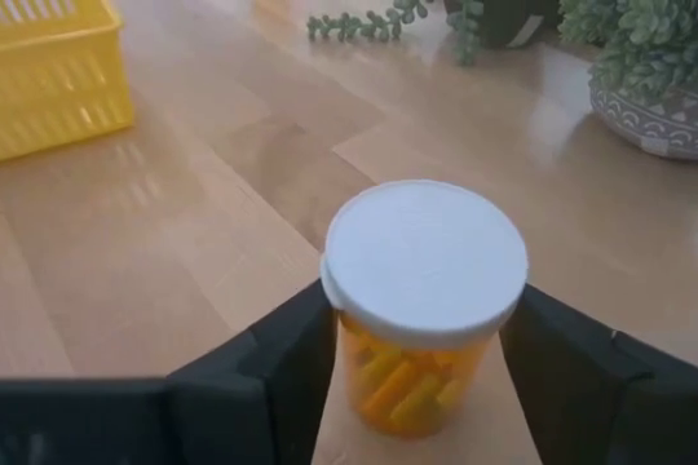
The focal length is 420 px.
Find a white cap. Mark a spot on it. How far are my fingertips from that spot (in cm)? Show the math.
Where the fingertips would meet: pixel (420, 303), depth ~ 10.9 cm
White cap: pixel (424, 265), depth ~ 8.8 cm
Forward = object depth - fingertip depth = 8.8 - 10.9 = -2.1 cm
Right of the fingertips ~ -0.1 cm
Down from the fingertips ~ -1.2 cm
Total distance = sqrt(forward**2 + right**2 + down**2) = sqrt((-2.1)**2 + (-0.1)**2 + (-1.2)**2) = 2.4 cm
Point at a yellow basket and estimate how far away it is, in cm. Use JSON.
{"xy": [48, 96], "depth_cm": 19.6}
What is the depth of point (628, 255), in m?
0.185
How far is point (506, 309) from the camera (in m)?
0.082
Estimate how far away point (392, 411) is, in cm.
11.4
